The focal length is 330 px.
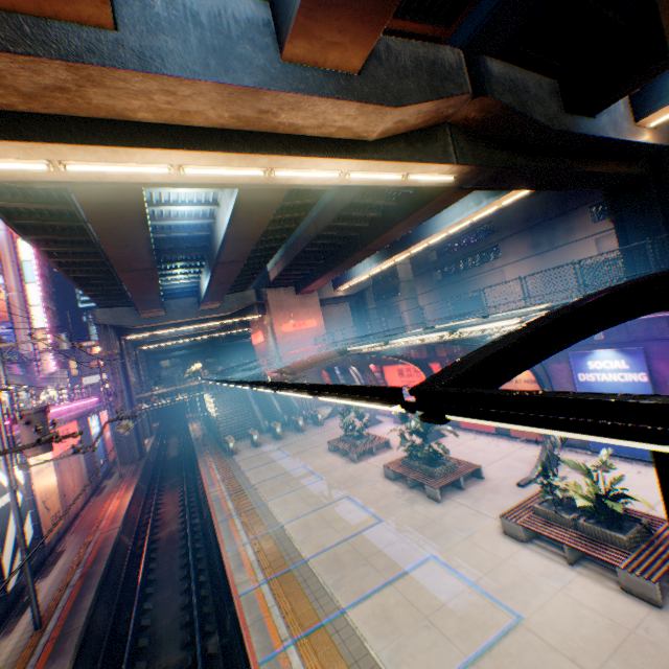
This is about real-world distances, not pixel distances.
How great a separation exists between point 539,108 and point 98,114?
13755 millimetres

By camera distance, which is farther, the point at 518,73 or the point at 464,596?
the point at 518,73

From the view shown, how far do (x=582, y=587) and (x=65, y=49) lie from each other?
622 inches

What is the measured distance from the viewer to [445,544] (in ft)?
35.7

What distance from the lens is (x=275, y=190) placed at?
1391cm

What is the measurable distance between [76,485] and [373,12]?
2790 cm

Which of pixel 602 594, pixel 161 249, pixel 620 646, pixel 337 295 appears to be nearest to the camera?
pixel 620 646

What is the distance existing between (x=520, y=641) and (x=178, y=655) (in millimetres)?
9949

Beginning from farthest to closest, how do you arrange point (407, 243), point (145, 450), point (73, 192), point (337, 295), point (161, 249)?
point (337, 295) → point (145, 450) → point (407, 243) → point (161, 249) → point (73, 192)

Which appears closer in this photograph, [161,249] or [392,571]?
[392,571]

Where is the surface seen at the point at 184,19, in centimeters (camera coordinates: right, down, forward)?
(-309, -650, 690)

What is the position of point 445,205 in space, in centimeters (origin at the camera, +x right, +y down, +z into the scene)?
(675, -783, 2028)

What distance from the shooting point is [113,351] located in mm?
33000

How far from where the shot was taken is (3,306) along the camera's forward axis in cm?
4641

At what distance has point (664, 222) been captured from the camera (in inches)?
716

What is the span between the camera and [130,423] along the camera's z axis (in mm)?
12641

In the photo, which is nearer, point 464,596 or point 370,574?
point 464,596

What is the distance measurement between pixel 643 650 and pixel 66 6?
1600 centimetres

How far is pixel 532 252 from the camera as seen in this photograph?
3600 centimetres

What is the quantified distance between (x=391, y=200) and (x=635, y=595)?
20.5 metres

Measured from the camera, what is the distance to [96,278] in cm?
2473

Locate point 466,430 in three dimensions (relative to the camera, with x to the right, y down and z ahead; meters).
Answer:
(8.22, 5.95, 20.80)

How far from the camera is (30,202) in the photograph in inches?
539
